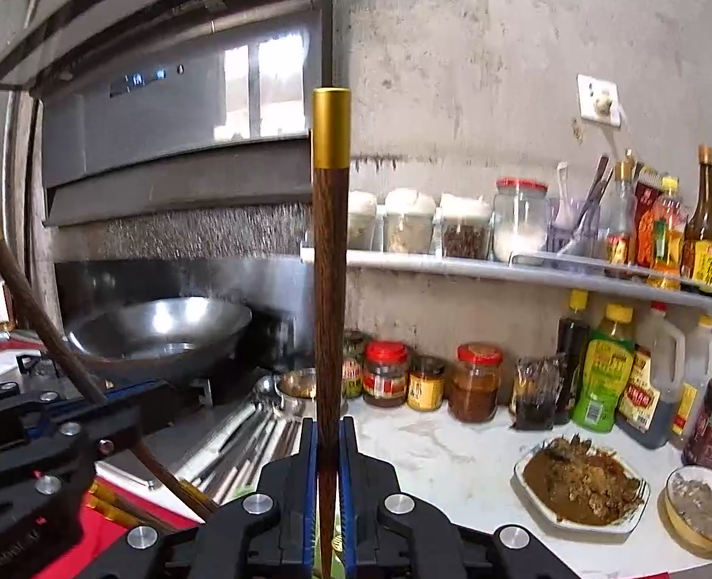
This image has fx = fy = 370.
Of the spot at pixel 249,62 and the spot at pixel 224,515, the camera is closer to the spot at pixel 224,515.
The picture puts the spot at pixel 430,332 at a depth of 705 millimetres.
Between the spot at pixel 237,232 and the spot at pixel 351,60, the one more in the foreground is the spot at pixel 351,60.
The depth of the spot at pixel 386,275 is 706 millimetres.
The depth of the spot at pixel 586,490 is 385 millimetres.
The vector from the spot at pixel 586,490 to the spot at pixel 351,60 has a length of 823 millimetres.
